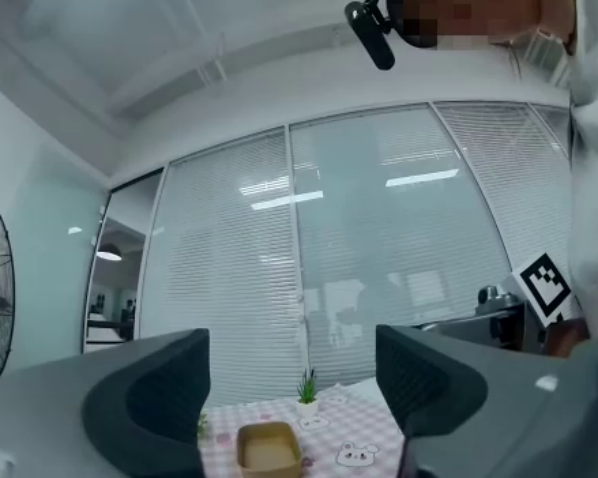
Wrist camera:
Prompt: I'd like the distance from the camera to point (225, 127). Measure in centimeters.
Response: 155.3 cm

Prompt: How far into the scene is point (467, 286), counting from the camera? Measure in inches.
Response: 32.3 in

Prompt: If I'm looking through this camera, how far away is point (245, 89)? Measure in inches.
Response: 67.7 in

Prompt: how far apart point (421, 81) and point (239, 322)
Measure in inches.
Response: 88.8 in

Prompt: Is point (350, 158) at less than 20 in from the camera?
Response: nope

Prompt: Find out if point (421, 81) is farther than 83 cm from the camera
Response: yep

